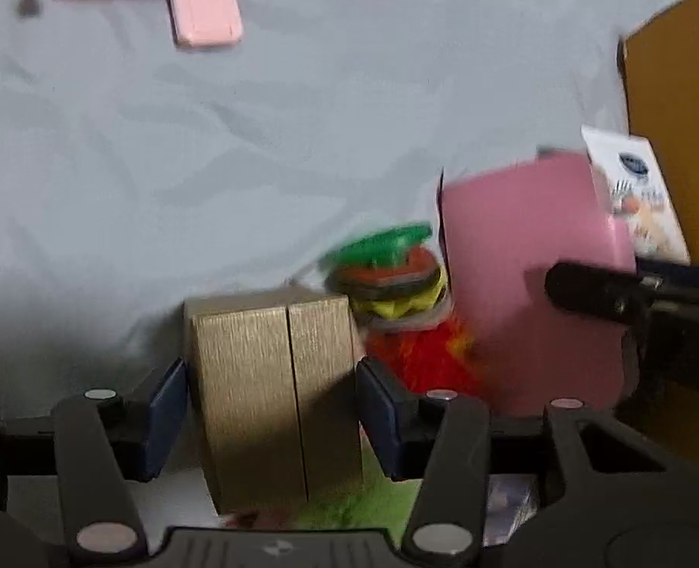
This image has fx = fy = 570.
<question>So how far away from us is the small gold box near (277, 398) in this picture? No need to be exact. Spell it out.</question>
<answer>One hundred forty-four millimetres.</answer>
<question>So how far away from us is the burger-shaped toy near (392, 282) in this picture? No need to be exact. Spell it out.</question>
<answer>One hundred ninety-eight millimetres.</answer>
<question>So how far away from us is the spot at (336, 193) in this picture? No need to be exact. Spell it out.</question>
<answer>Two hundred thirty-four millimetres.</answer>
